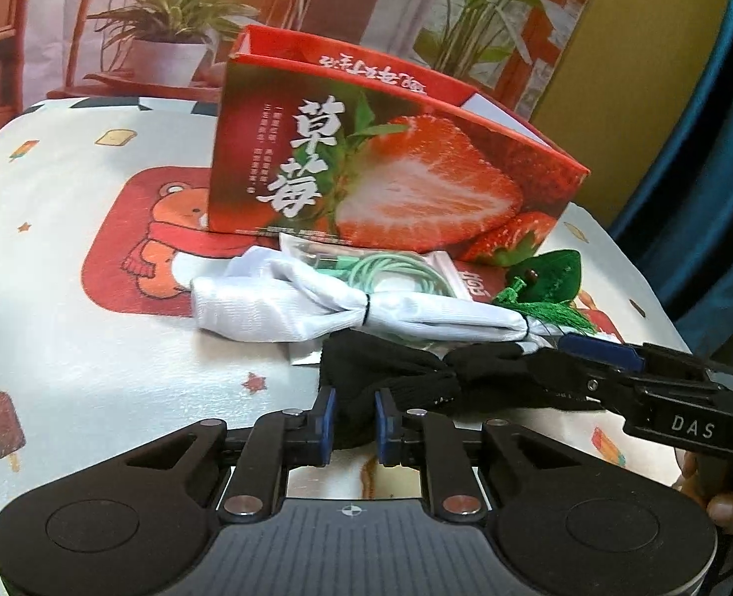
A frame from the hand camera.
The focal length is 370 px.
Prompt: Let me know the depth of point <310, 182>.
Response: The range from the camera to point <310, 182> is 22.5 cm.

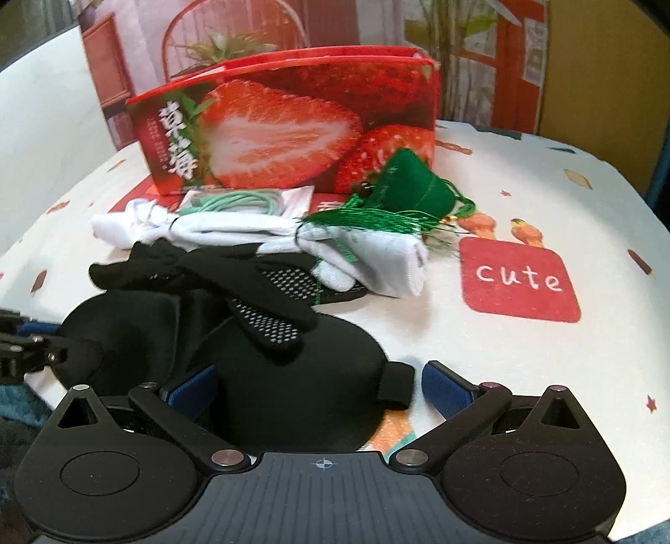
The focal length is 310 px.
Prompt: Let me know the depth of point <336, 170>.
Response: The range from the camera to point <336, 170> is 26.9 cm.

